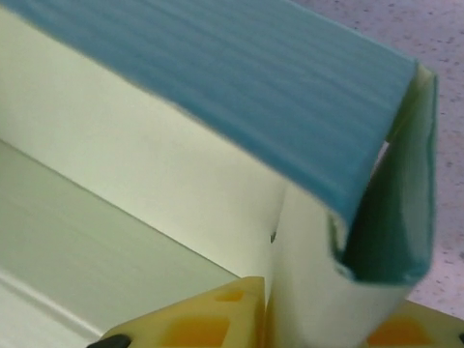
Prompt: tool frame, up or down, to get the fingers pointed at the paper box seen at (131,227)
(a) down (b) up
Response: a

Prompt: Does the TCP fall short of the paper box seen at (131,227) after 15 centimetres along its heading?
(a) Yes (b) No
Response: b

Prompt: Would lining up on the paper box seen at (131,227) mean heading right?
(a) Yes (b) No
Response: b

